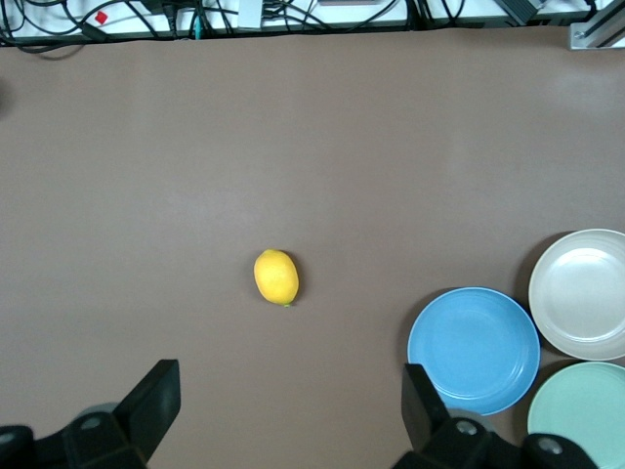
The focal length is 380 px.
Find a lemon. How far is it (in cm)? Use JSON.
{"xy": [276, 277], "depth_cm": 55.8}
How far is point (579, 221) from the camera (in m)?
0.586
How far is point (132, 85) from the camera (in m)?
0.631
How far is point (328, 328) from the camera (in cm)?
61.2
